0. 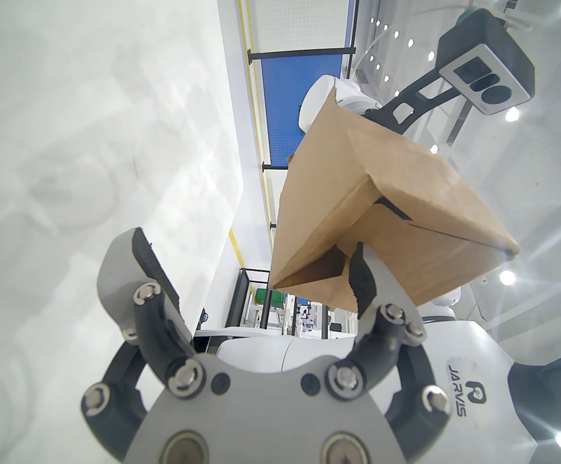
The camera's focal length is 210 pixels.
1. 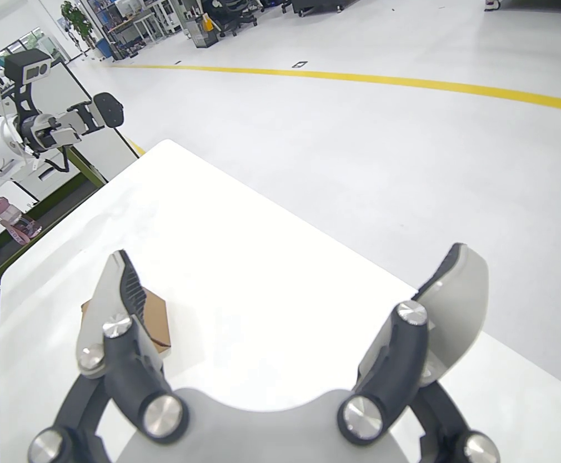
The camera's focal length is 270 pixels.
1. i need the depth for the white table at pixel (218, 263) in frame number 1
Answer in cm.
about 42.8 centimetres
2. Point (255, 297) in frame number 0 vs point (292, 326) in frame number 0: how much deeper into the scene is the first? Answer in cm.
about 71.8 centimetres
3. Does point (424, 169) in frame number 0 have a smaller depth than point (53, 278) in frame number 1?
yes
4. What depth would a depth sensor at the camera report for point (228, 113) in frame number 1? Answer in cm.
about 210.6 centimetres
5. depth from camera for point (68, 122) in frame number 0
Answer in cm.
about 14.4 centimetres
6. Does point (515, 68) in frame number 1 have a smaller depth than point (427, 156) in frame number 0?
no
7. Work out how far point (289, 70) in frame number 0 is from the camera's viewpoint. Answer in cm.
about 235.8 centimetres
